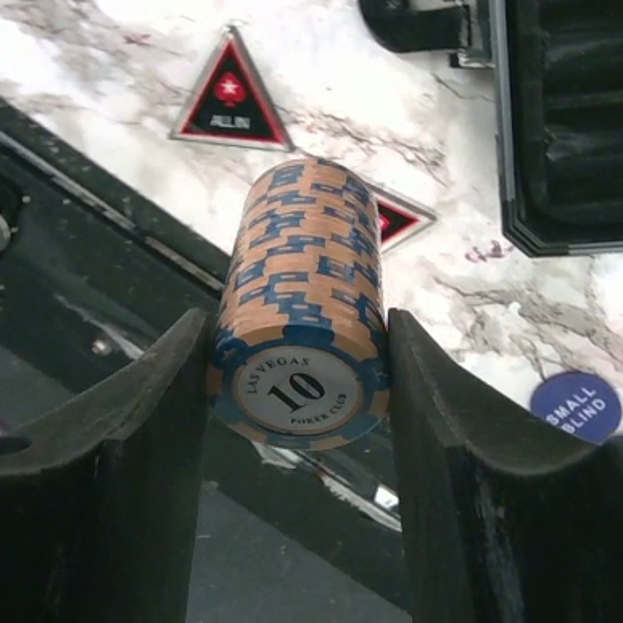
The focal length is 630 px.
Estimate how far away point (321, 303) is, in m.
0.129
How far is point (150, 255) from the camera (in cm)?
38.1
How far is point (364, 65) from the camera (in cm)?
31.5
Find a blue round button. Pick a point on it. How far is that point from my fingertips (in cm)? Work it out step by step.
Where the fingertips would meet: pixel (305, 324), depth ≈ 14.9 cm
Blue round button: pixel (573, 401), depth ≈ 34.5 cm
Ahead = object depth - fingertip depth = 34.5 - 14.9 = 19.6 cm
Right of the fingertips ≈ 14.0 cm
Down from the fingertips ≈ 6.9 cm
Straight-line distance = sqrt(ahead^2 + right^2 + down^2) = sqrt(19.6^2 + 14.0^2 + 6.9^2) = 25.1 cm
